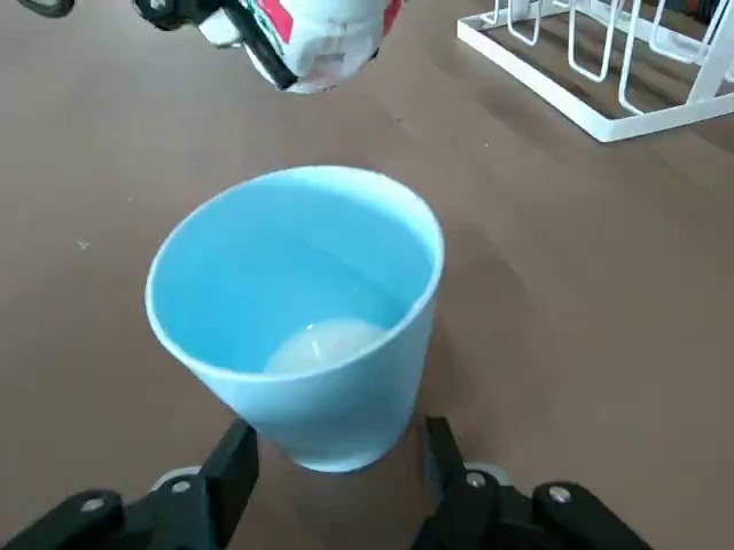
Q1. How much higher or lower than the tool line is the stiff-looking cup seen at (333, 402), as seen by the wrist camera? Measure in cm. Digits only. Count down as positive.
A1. -3.2

